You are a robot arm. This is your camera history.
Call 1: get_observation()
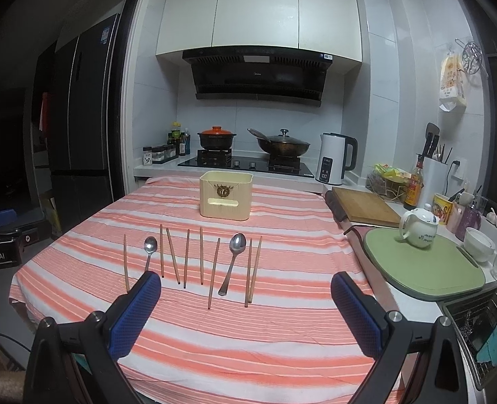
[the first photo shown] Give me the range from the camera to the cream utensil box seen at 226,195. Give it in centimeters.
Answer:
~62.8 centimeters.
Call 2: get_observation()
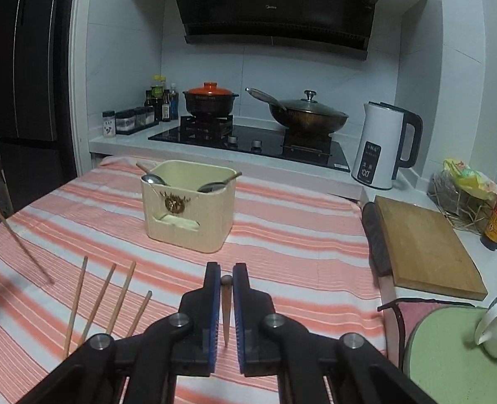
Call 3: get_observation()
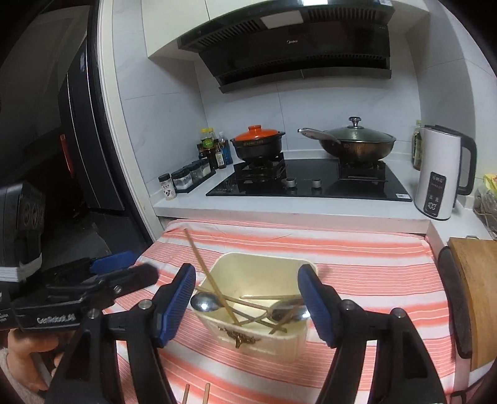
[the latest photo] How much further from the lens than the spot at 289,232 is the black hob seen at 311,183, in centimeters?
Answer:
~14.5 centimeters.
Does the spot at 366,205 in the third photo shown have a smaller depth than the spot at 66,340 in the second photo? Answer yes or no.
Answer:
No.
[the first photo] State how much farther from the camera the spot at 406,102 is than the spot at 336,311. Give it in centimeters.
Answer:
~41.7 centimeters.
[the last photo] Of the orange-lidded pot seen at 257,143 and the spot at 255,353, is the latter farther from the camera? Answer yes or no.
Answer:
No.
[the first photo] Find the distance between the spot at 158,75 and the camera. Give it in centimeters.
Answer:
~110.4 centimeters.
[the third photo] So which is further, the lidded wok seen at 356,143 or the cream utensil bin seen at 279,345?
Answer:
The lidded wok.
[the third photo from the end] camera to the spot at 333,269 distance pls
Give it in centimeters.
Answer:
~43.5 centimeters.
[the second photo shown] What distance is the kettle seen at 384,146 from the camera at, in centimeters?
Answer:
~64.1 centimeters.
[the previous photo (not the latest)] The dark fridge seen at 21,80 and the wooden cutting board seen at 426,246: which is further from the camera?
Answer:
The dark fridge.
